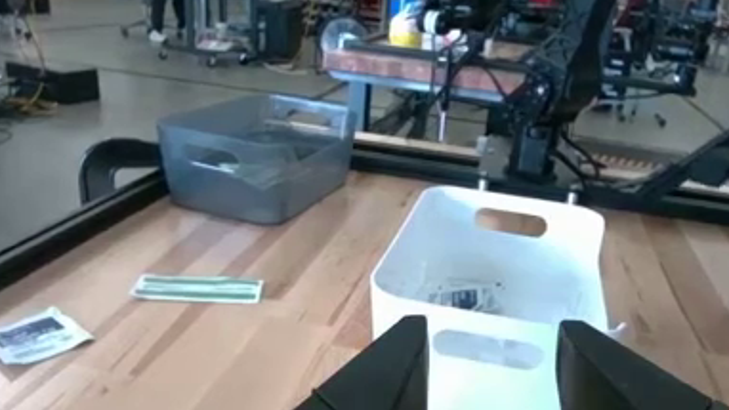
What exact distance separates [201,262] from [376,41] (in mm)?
1553

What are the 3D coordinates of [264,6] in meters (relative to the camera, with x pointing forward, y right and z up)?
(4.573, -0.680, 1.386)

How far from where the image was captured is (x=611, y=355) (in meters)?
0.084

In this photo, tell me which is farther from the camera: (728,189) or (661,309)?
(728,189)

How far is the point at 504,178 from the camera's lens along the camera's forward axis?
0.720 meters

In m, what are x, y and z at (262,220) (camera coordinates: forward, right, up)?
(0.599, -0.093, -0.015)

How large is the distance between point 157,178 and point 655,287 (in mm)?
491

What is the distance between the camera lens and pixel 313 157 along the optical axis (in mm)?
630

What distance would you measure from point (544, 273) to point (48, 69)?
410.8 cm

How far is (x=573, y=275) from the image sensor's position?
18.08 inches

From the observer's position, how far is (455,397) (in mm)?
328

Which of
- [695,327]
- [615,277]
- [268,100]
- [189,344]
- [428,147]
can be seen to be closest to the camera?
[189,344]

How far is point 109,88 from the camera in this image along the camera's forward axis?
179.86 inches

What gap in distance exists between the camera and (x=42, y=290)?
1.547 feet

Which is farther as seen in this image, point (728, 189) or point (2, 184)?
point (2, 184)

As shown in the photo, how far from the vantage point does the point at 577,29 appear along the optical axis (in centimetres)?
64.9

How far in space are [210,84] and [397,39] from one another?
291.6cm

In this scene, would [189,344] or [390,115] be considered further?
[390,115]

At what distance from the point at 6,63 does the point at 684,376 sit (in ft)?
14.045

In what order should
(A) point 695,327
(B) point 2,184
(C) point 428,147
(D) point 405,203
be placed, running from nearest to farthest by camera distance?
(A) point 695,327 → (D) point 405,203 → (C) point 428,147 → (B) point 2,184

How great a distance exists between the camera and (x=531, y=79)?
2.272 ft

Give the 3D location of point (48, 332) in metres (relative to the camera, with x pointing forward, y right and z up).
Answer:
(0.422, -0.201, -0.083)

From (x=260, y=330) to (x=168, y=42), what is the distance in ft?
16.111
